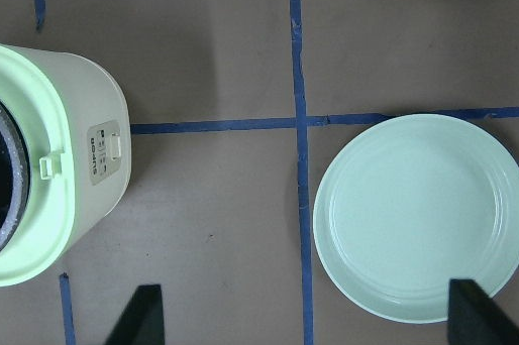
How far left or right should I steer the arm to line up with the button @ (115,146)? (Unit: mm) 138 millimetres to the left
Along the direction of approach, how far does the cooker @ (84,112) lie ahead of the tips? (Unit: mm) roughly 177 millimetres
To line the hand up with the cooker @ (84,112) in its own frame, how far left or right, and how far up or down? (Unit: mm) 143 millimetres to the left, 49 millimetres up
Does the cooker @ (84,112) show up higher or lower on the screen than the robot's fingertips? higher
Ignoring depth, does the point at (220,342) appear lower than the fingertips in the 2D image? yes
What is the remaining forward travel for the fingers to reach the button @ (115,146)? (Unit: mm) roughly 226 millimetres
